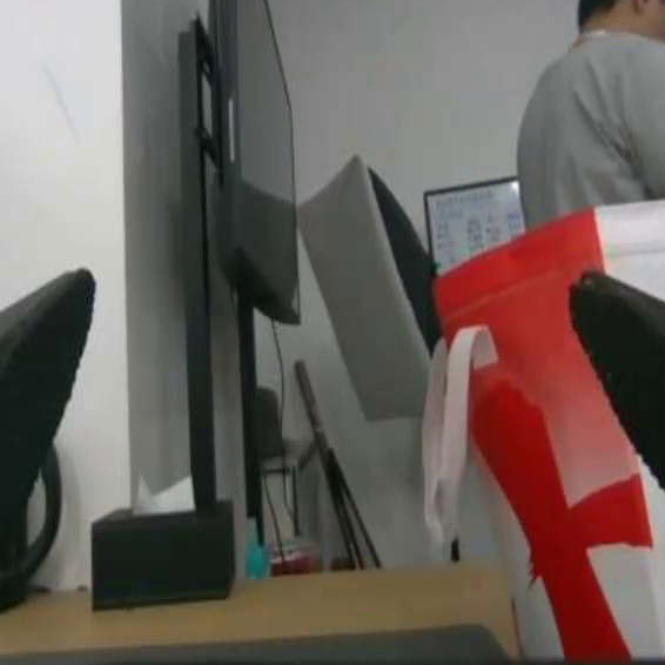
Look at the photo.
Q: I'd like the distance from the camera to the black tissue box.
A: 83.2 centimeters
Q: Estimate the physical length of the black tissue box from the picture.
A: 20.9 centimeters
